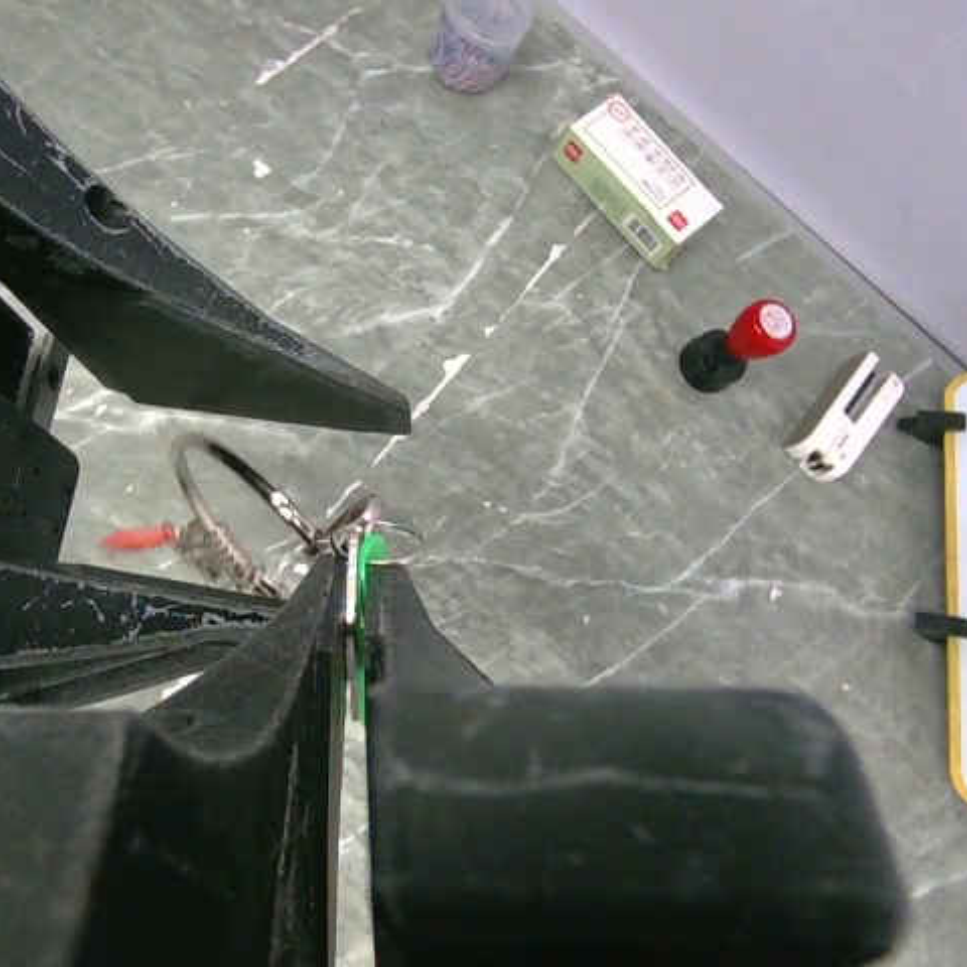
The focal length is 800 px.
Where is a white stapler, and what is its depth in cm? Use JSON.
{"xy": [831, 438], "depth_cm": 53.5}
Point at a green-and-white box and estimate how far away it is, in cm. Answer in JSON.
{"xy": [619, 162], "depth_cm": 53.7}
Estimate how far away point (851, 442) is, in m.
0.538
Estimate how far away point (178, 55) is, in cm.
51.5
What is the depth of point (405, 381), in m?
0.498
